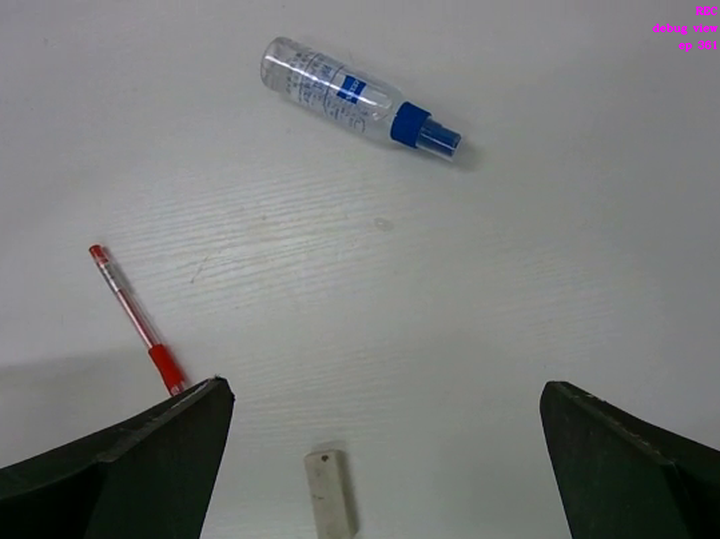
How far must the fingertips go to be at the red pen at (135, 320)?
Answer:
approximately 25.5 cm
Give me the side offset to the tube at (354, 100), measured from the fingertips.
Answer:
1.8 cm left
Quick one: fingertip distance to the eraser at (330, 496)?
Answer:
approximately 18.3 cm
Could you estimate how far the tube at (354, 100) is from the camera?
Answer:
approximately 29.8 cm
